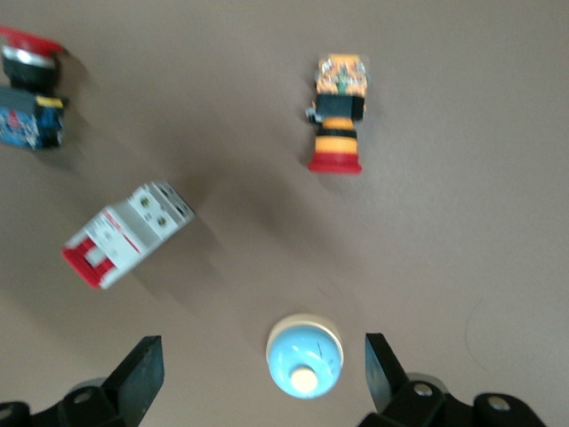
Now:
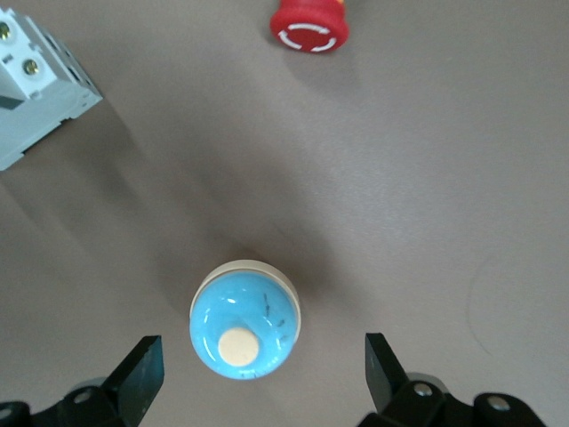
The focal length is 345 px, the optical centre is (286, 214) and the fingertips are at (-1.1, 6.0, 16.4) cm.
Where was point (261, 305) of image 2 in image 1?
[316, 351]
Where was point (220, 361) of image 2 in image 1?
[292, 388]
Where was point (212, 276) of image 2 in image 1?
[279, 327]
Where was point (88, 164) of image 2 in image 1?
[188, 258]
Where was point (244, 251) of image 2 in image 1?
[300, 307]
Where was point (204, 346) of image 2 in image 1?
[280, 379]
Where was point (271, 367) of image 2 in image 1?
[326, 390]
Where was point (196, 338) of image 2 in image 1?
[274, 373]
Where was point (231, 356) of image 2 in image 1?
[299, 385]
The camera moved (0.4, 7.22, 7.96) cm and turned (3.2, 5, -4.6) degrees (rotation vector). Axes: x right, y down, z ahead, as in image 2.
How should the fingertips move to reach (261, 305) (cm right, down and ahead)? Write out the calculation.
Match in image 1: (316, 351)
Lens distortion: small
With the camera's turn undone = (316, 351) rotated by (-3.2, -5, 4.6) degrees = (274, 374)
Parallax in y = 374 - 305 = 69 px
Pixels from centre = 374 - 214 = 160 px
Depth = (focal length * move down - pixels from centre * move ahead) / parallax = (345 * 7.22 - 160 * 7.96) / 69 = (2490.9 - 1273.6) / 69 = 1217.3 / 69 = 17.6 cm
Right of the camera = (x - centre x) * depth / focal length = (261 - 286) * 17.6 / 345 = -1.3 cm
Down from the camera = (y - centre y) * depth / focal length = (305 - 214) * 17.6 / 345 = 4.6 cm
From the fingertips = (right, down, depth) - fingertips = (-1.3, 4.6, 17.6) - (-1.1, 6.0, 16.4) = (-0.2, -1.4, 1.2) cm
If I closed now, would that point be between the fingertips? maybe
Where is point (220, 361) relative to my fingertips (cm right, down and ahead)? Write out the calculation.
Match in image 1: (292, 388)
Lens distortion: small
With the camera's turn undone = (292, 388) rotated by (-3.2, -5, 4.6) degrees = (246, 412)
Parallax in y = 412 - 361 = 51 px
Pixels from centre = 412 - 214 = 198 px
Depth = (focal length * move down - pixels from centre * move ahead) / parallax = (345 * 7.22 - 198 * 7.96) / 51 = (2490.9 - 1576.08) / 51 = 914.82 / 51 = 17.9 cm
Right of the camera = (x - centre x) * depth / focal length = (220 - 286) * 17.9 / 345 = -3.4 cm
Down from the camera = (y - centre y) * depth / focal length = (361 - 214) * 17.9 / 345 = 7.6 cm
From the fingertips = (right, down, depth) - fingertips = (-3.4, 7.6, 17.9) - (-1.1, 6.0, 16.4) = (-2.3, 1.6, 1.5) cm
If I closed now, would that point be between the fingertips? maybe
